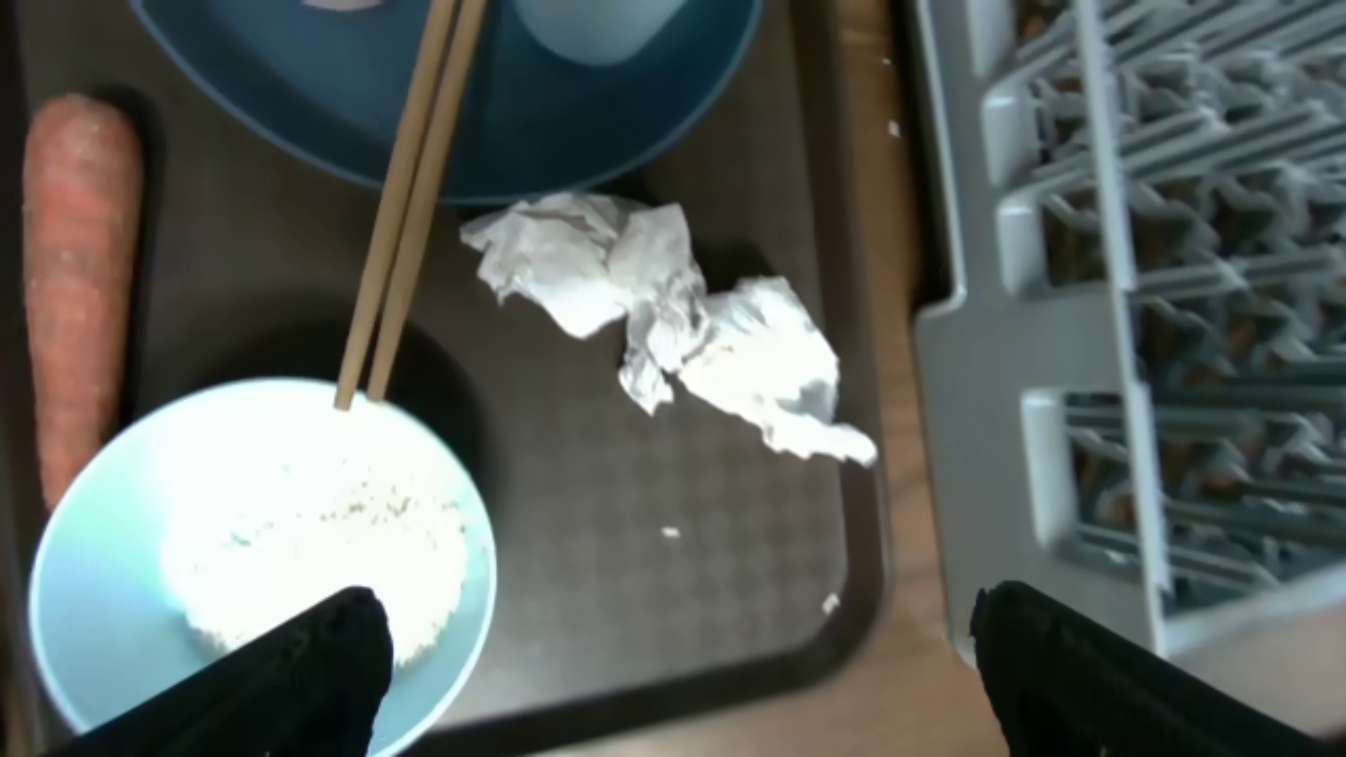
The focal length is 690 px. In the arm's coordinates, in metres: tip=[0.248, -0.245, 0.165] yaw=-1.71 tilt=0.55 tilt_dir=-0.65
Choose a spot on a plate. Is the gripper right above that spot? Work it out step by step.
Plate: pixel (610, 146)
Where the gripper would land: (546, 476)
Gap right in the picture ≈ 0.017 m
Gap up in the picture ≈ 0.116 m
Picture right, in the arm's axes = (cos(yaw), sin(yaw)) = (cos(-1.71), sin(-1.71)) = (-0.139, -0.990)
Picture up, in the arm's axes = (-sin(yaw), cos(yaw)) = (0.990, -0.139)
Move = gap right × picture right + gap up × picture up = 0.017 × (-0.139, -0.990) + 0.116 × (0.990, -0.139) = (0.112, -0.033) m
Goal = tip + move = (0.248, -0.245) + (0.112, -0.033) = (0.360, -0.278) m
Length of the move = √(0.112² + (-0.033)²) = 0.117 m
Lined up (within 0.02 m)? 0.117 ≥ 0.02, so no
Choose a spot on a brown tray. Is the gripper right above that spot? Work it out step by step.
Brown tray: pixel (629, 568)
Where the gripper would land: (546, 476)
Gap right in the picture ≈ 0.033 m
Gap up in the picture ≈ -0.037 m
Picture right, in the arm's axes = (cos(yaw), sin(yaw)) = (cos(-1.71), sin(-1.71)) = (-0.139, -0.990)
Picture up, in the arm's axes = (-sin(yaw), cos(yaw)) = (0.990, -0.139)
Move = gap right × picture right + gap up × picture up = 0.033 × (-0.139, -0.990) + (-0.037) × (0.990, -0.139) = (-0.041, -0.028) m
Goal = tip + move = (0.248, -0.245) + (-0.041, -0.028) = (0.207, -0.273) m
Length of the move = √((-0.041)² + (-0.028)²) = 0.050 m
Lined up (within 0.02 m)? 0.050 ≥ 0.02, so no
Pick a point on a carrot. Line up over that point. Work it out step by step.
Carrot: pixel (76, 274)
Where the gripper would land: (546, 476)
Gap right in the picture ≈ -0.140 m
Gap up in the picture ≈ 0.065 m
Picture right, in the arm's axes = (cos(yaw), sin(yaw)) = (cos(-1.71), sin(-1.71)) = (-0.139, -0.990)
Picture up, in the arm's axes = (-sin(yaw), cos(yaw)) = (0.990, -0.139)
Move = gap right × picture right + gap up × picture up = -0.140 × (-0.139, -0.990) + 0.065 × (0.990, -0.139) = (0.084, 0.130) m
Goal = tip + move = (0.248, -0.245) + (0.084, 0.130) = (0.332, -0.115) m
Length of the move = √(0.084² + 0.130²) = 0.155 m
Lined up already (within 0.02 m)? 0.155 ≥ 0.02, so no
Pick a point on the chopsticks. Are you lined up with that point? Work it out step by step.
Chopsticks: pixel (411, 190)
Where the gripper would land: (546, 476)
Gap right in the picture ≈ -0.045 m
Gap up in the picture ≈ 0.090 m
Picture right, in the arm's axes = (cos(yaw), sin(yaw)) = (cos(-1.71), sin(-1.71)) = (-0.139, -0.990)
Picture up, in the arm's axes = (-sin(yaw), cos(yaw)) = (0.990, -0.139)
Move = gap right × picture right + gap up × picture up = -0.045 × (-0.139, -0.990) + 0.090 × (0.990, -0.139) = (0.095, 0.032) m
Goal = tip + move = (0.248, -0.245) + (0.095, 0.032) = (0.343, -0.213) m
Length of the move = √(0.095² + 0.032²) = 0.100 m
Lined up (within 0.02 m)? 0.100 ≥ 0.02, so no
